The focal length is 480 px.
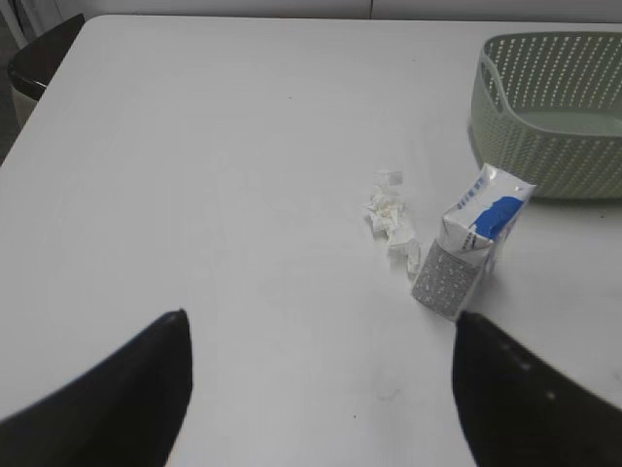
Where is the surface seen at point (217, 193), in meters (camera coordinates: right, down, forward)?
(-0.093, -0.025, 0.457)

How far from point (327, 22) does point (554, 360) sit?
50.7 centimetres

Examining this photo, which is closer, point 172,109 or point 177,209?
point 177,209

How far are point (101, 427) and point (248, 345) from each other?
0.961ft

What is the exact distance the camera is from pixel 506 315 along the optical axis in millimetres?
381

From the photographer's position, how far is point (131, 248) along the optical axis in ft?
1.359

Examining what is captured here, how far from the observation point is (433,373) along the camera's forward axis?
1.149ft

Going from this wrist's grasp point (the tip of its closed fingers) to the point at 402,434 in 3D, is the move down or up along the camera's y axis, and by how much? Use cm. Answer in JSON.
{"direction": "down", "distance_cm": 11.2}

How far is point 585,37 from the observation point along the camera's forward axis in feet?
1.550

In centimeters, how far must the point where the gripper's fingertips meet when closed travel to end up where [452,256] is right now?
21.7

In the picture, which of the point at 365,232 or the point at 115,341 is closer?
the point at 115,341

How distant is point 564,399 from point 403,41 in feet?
2.028

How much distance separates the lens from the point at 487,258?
309 mm

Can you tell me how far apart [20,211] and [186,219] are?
5.92 inches

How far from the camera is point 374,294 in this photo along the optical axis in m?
0.391

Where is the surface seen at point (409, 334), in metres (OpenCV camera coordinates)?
(0.074, 0.088, 0.369)

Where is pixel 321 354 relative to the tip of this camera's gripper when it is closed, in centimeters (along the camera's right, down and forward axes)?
(0.3, 6.9, 23.7)

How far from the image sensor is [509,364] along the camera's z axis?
9.1cm

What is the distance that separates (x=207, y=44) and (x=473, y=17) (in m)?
0.384

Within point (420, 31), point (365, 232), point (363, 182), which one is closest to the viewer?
point (365, 232)

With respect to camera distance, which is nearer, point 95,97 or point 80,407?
point 80,407

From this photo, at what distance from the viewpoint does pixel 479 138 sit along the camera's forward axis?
1.545 feet

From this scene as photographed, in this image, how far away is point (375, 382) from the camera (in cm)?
34.5

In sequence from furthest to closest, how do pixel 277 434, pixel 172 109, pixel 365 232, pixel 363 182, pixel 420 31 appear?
1. pixel 420 31
2. pixel 172 109
3. pixel 363 182
4. pixel 365 232
5. pixel 277 434

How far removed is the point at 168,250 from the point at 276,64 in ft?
0.968

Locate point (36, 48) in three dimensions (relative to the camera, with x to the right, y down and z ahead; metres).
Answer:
(-0.503, -0.310, 0.873)

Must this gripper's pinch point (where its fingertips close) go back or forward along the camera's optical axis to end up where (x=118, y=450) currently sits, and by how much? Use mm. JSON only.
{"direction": "back", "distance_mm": 39}
